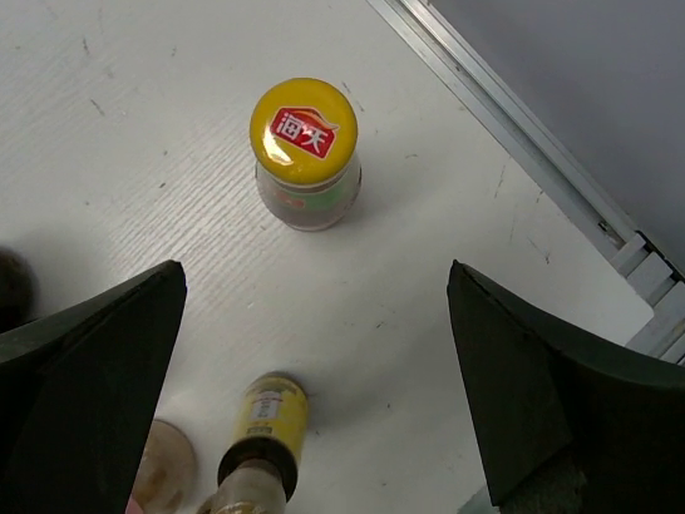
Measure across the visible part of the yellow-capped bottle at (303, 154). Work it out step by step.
Actual size ≈ 2.9 cm
Edges: (257, 158), (354, 150)
Apparent size = √((354 - 257)² + (158 - 150)²) = 97 px
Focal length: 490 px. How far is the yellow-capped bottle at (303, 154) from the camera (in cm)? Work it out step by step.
Depth = focal length × actual size / apparent size = 490 × 2.9 / 97 = 14.6 cm
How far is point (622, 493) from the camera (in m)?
0.064
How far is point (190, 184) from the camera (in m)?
0.330
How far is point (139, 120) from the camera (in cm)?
33.0
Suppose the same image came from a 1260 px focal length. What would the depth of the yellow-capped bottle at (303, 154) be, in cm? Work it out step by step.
Depth = focal length × actual size / apparent size = 1260 × 2.9 / 97 = 37.7 cm
